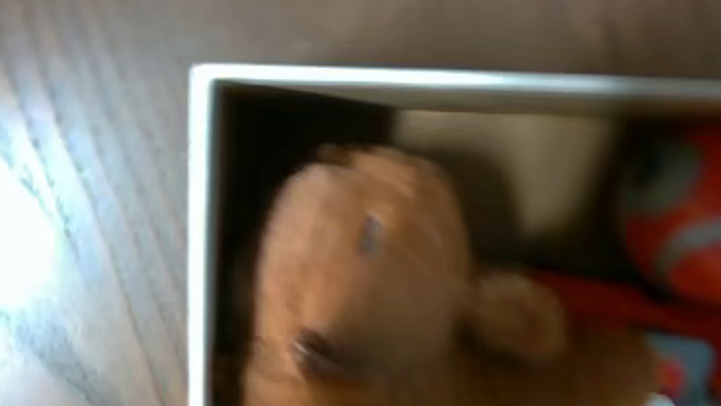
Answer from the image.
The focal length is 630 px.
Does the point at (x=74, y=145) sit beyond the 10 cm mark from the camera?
Yes
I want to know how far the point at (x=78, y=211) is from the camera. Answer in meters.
About 0.210 m
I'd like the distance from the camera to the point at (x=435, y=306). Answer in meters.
About 0.131 m
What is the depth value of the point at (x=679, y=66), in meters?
About 0.232 m
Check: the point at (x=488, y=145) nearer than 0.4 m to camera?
Yes
